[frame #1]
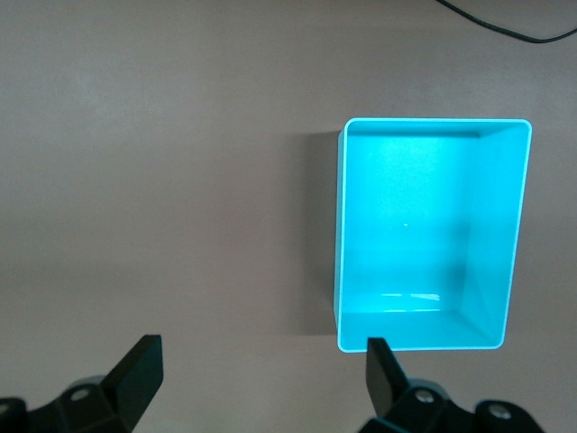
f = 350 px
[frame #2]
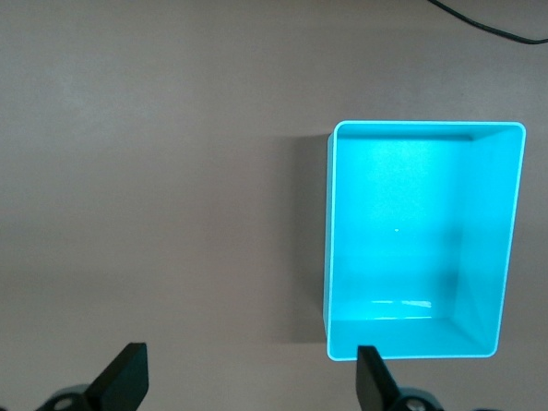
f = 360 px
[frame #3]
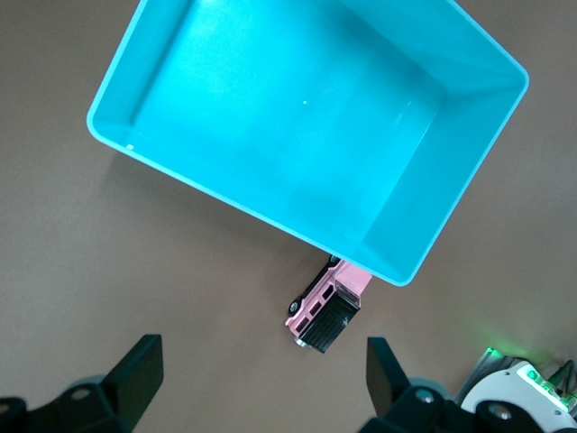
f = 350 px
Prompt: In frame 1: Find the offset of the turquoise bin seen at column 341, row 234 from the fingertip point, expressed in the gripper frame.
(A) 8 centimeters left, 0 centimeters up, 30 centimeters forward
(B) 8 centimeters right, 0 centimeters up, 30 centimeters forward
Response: B

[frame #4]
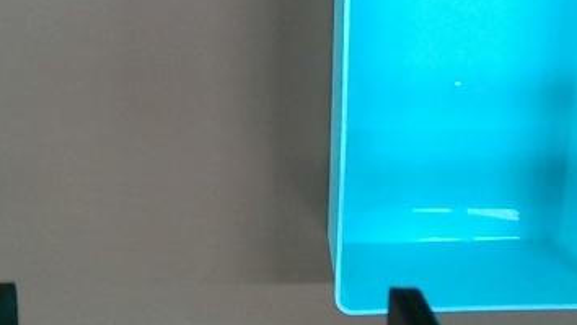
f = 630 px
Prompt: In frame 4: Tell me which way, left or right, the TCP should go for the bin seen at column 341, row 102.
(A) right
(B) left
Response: A

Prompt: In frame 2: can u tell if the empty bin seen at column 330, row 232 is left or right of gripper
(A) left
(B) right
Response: B

